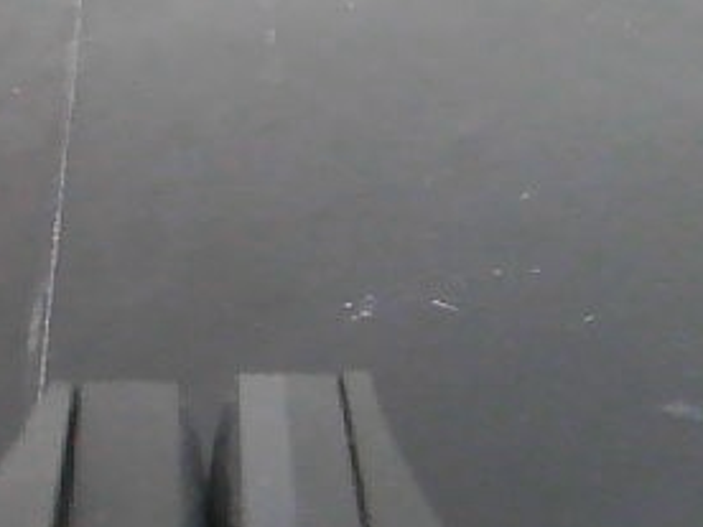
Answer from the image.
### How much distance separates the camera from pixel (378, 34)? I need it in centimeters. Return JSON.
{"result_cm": 42.1}

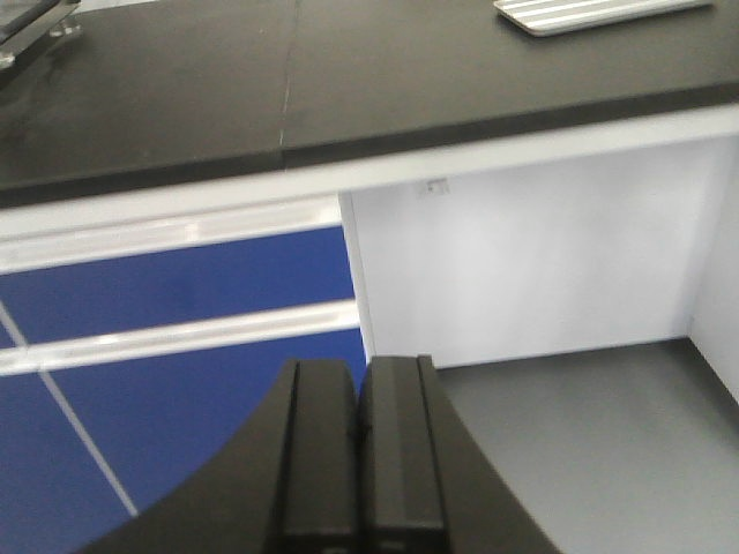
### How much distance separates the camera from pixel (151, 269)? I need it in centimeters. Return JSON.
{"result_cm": 61.6}

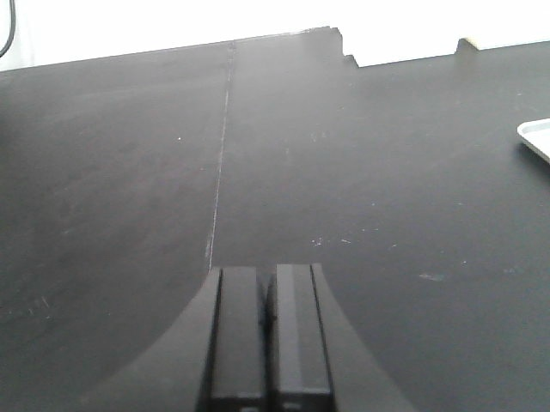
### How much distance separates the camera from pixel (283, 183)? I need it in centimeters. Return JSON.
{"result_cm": 38.8}

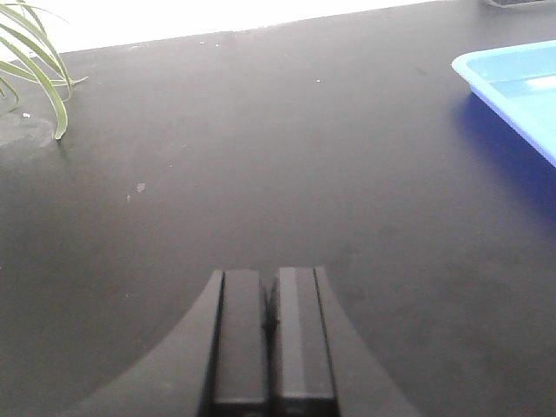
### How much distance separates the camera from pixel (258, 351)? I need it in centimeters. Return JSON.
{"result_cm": 8.5}

